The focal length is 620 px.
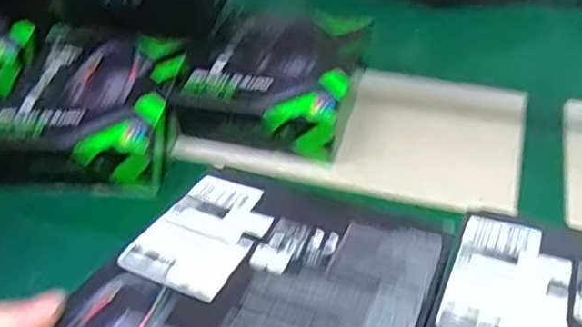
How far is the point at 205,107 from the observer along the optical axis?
57.4 centimetres

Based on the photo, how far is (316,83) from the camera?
582 mm

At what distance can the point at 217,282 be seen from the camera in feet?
1.024

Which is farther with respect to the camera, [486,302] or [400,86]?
[400,86]

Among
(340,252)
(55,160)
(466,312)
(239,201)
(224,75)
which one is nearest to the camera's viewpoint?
(466,312)

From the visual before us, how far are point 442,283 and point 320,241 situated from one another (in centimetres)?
6.9

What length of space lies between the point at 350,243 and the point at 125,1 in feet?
1.332

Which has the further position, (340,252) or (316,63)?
(316,63)

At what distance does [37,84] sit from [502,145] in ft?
1.467

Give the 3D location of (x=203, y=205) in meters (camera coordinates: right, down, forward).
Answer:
(-0.051, 0.025, 0.365)

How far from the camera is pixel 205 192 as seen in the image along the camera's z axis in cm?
37.5

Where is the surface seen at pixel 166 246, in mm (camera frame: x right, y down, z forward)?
(-66, 44, 330)

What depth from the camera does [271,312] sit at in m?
0.294

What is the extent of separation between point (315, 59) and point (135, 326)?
38.6 cm

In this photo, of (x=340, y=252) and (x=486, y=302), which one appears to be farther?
(x=340, y=252)

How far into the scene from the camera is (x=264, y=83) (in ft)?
1.937

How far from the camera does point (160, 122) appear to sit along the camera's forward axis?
0.551 m

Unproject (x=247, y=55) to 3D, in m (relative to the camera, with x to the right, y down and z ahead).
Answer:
(-0.043, -0.108, 0.622)

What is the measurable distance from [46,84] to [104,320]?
1.265 feet

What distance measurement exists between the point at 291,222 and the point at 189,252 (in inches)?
2.49

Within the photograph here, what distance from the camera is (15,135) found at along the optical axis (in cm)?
54.8

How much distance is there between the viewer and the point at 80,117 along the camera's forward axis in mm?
557

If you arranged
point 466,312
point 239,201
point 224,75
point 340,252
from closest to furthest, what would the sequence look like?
1. point 466,312
2. point 340,252
3. point 239,201
4. point 224,75
